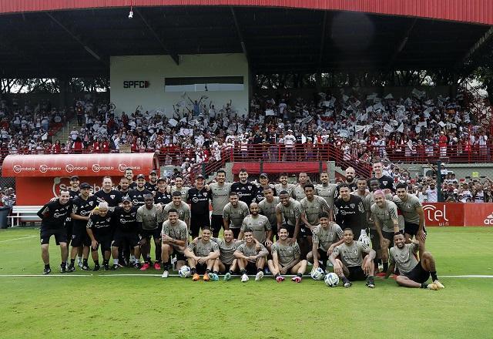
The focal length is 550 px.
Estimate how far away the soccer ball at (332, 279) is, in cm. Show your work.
Edge pixels: (324, 279), (339, 279)
True size ~ 26.7 cm
Size in pixels = 339 - 324 = 15 px
Distance from the camera = focal length * true size / size in pixels = 550 * 26.7 / 15 = 979.0 cm
